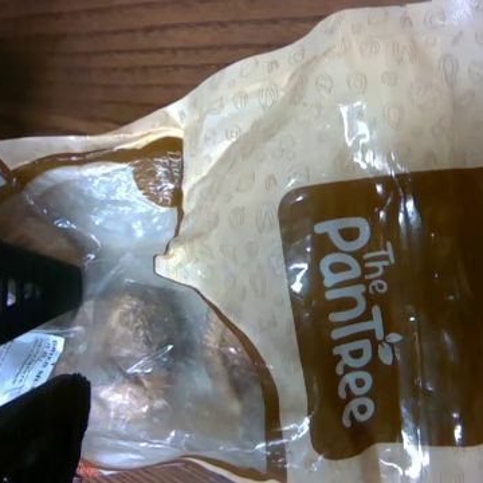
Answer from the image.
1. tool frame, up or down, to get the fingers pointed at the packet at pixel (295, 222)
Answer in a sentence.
Shift up.
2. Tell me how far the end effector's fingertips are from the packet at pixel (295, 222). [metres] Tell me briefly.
About 0.045 m from the packet at pixel (295, 222).
